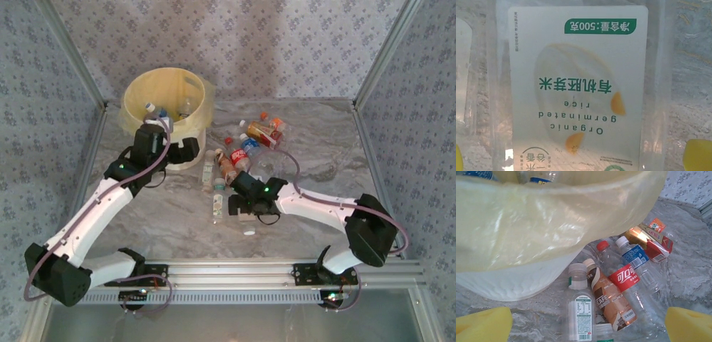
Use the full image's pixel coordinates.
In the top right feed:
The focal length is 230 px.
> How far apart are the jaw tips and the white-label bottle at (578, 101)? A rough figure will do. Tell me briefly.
From the fingertips, the distance to the white-label bottle at (578, 101) comes to 55 mm.
